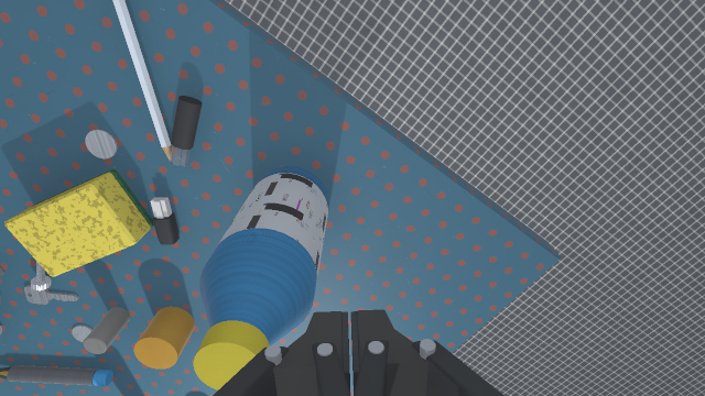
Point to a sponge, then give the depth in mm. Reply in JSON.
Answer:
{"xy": [82, 223], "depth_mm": 296}

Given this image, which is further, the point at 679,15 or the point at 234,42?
the point at 679,15

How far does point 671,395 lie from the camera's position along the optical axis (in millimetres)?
1615

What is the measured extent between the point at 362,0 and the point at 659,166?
40.39 inches

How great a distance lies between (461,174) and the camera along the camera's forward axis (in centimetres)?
122.4

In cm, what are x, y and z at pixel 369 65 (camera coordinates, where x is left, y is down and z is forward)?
(-4.8, -37.2, 109.3)

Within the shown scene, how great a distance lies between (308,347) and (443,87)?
1.09 m

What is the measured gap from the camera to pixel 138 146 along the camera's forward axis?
0.997 ft

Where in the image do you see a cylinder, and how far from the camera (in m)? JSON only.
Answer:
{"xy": [164, 338], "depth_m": 0.337}

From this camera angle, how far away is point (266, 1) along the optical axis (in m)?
1.03

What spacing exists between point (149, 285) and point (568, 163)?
1215 mm

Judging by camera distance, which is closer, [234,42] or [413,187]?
[234,42]

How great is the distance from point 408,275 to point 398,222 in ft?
0.18

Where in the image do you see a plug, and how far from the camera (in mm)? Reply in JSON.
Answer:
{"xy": [184, 129], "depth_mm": 283}

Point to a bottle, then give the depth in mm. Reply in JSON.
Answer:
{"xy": [262, 272], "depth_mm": 194}

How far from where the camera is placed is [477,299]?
360 millimetres

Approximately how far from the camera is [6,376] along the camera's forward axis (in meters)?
0.39

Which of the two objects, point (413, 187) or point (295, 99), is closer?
point (295, 99)

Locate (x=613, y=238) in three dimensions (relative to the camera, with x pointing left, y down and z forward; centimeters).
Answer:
(-87.5, 13.5, 130.9)

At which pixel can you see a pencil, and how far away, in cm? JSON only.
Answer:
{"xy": [142, 74], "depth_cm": 27.4}

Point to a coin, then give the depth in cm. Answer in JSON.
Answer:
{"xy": [100, 144], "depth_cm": 30.2}

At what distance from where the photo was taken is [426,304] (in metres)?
0.36

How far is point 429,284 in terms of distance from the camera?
1.160 ft
